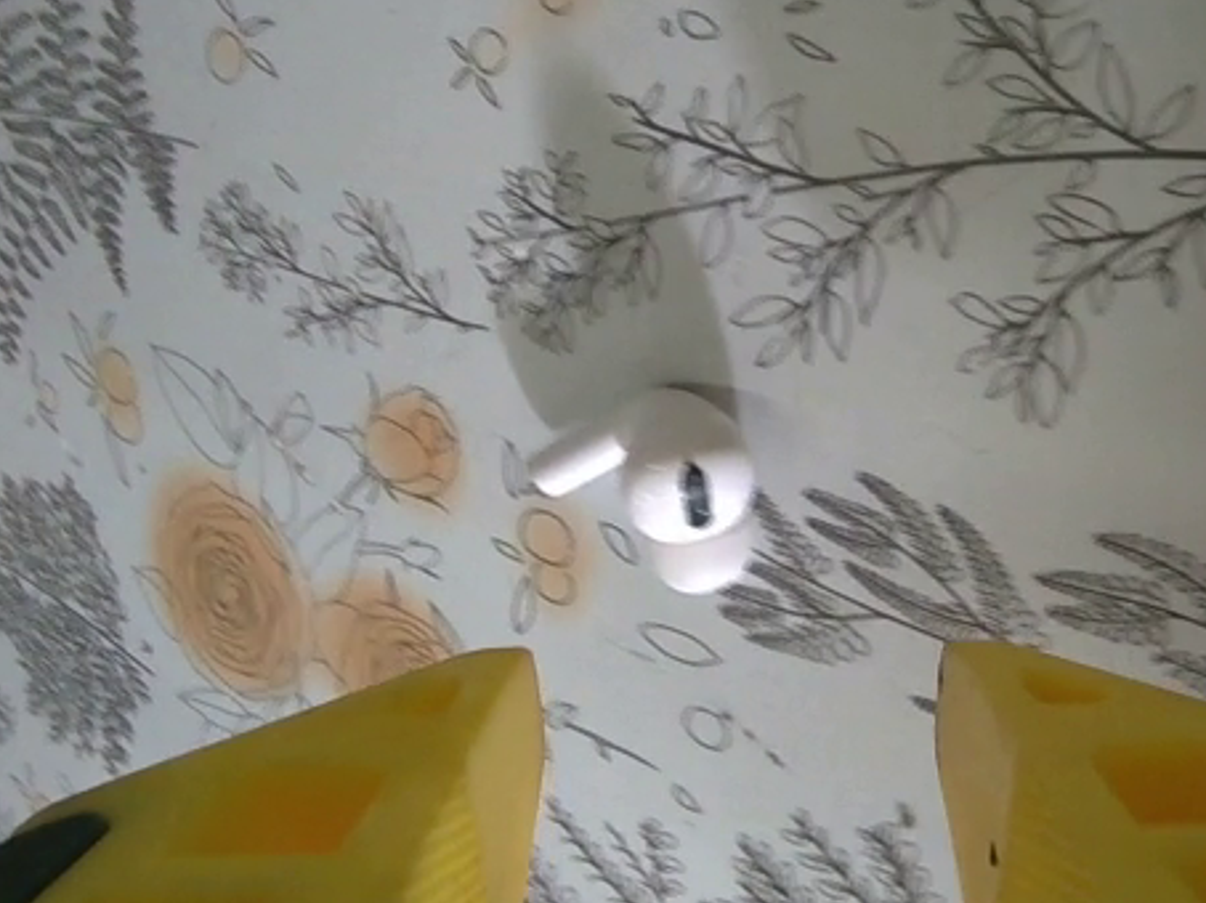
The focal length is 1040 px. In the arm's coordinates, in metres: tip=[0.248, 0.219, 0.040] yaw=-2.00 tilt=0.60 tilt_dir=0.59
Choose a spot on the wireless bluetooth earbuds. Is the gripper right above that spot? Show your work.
Wireless bluetooth earbuds: at (670, 487)
Where the gripper would land: (862, 587)
Gap right in the image ≈ -0.020 m
Gap up in the image ≈ 0.012 m
Image right, in the arm's axes = (cos(yaw), sin(yaw)) = (cos(-2.00), sin(-2.00)) = (-0.416, -0.909)
Image up, in the arm's axes = (-sin(yaw), cos(yaw)) = (0.909, -0.416)
Move = gap right * image right + gap up * image up = -0.020 * (-0.416, -0.909) + 0.012 * (0.909, -0.416) = (0.019, 0.013) m
New position = tip + move = (0.248, 0.219) + (0.019, 0.013) = (0.267, 0.232) m
Distance to move = sqrt(0.019^2 + 0.013^2) = 0.023 m
Lined up (within 0.02 m)? 0.023 >= 0.02, so no
